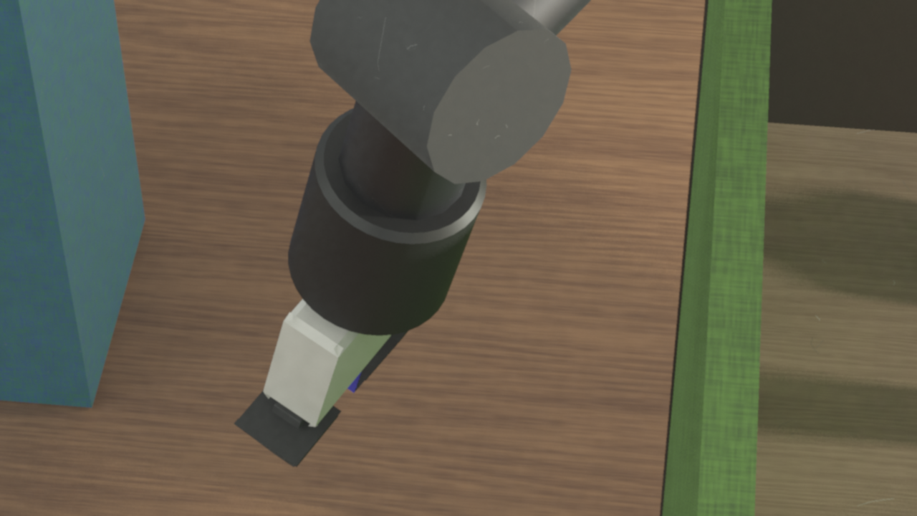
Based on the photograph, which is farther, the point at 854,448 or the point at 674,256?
the point at 674,256

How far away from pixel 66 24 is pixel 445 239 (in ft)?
4.336

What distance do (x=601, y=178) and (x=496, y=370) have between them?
0.988 ft

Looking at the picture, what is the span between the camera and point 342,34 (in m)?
0.871

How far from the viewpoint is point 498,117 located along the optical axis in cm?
86.7

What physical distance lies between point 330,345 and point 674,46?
185.2cm

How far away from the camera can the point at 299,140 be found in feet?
8.781

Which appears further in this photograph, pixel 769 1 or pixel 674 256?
pixel 674 256

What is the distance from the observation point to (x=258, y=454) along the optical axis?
236.7 cm

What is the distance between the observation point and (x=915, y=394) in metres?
1.428

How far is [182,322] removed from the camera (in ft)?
8.165

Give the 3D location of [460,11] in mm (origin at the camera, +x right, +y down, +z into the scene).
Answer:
(1, -87, 851)

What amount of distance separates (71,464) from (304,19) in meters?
0.694

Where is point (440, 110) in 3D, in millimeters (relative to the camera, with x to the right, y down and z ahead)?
(-6, -52, 842)

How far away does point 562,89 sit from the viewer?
34.71 inches

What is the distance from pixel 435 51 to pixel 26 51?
1.276m

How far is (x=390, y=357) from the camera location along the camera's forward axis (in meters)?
2.454

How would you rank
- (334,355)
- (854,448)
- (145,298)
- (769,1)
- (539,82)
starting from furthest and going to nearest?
(145,298) > (854,448) > (769,1) > (334,355) > (539,82)

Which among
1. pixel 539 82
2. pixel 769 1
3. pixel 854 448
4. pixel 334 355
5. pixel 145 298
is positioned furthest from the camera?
pixel 145 298

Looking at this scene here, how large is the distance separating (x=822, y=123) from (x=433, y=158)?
95.1cm

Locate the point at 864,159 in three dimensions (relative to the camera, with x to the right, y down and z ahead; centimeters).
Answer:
(26.4, -6.4, 156.7)

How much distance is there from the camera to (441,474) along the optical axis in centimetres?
234.8
